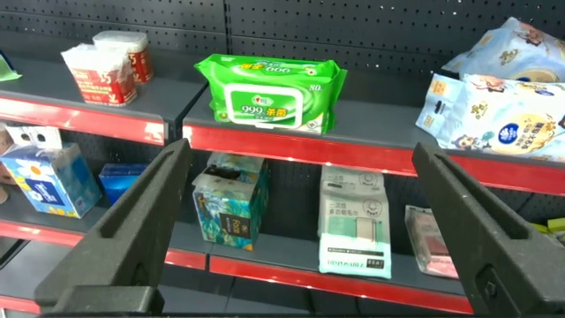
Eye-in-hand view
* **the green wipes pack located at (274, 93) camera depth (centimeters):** 40.9
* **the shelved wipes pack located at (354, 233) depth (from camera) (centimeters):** 71.0
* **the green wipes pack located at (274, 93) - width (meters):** 0.103
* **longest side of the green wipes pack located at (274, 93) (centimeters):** 18.5
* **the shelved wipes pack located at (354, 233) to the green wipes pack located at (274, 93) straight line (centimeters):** 44.6
